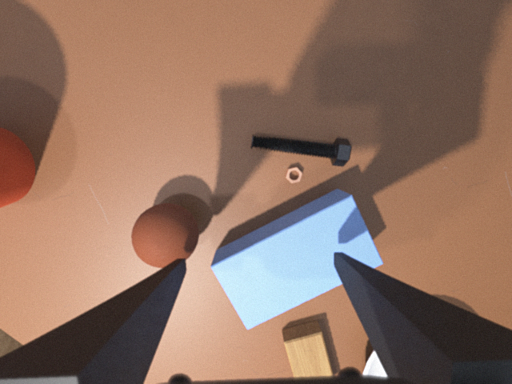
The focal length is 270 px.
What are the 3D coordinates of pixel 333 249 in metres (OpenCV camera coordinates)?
(0.047, 0.035, 0.163)

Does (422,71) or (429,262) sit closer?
(422,71)

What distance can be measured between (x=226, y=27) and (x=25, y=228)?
191 millimetres

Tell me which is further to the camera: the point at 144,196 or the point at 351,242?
the point at 144,196

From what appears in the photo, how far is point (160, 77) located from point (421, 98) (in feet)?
0.559

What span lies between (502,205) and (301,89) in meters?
0.165

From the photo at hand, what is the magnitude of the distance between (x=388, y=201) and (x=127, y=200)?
181mm

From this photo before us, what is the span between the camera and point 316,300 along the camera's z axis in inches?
7.81

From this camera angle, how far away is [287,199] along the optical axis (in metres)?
0.186

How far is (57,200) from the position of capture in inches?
7.16

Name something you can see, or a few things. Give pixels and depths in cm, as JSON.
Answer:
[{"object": "bolt", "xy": [308, 148], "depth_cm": 16.9}, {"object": "nut", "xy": [299, 174], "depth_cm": 18.0}, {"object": "block", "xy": [293, 258], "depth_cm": 16.3}, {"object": "ball", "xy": [164, 235], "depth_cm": 14.8}]

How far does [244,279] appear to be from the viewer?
165 millimetres

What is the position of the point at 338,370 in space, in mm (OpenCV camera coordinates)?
(64, 139, 208)

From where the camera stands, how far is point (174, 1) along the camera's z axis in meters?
0.164

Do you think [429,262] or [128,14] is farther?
[429,262]

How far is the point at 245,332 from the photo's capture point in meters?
0.201

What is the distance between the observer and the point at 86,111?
0.173m

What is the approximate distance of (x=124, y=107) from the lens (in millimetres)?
173
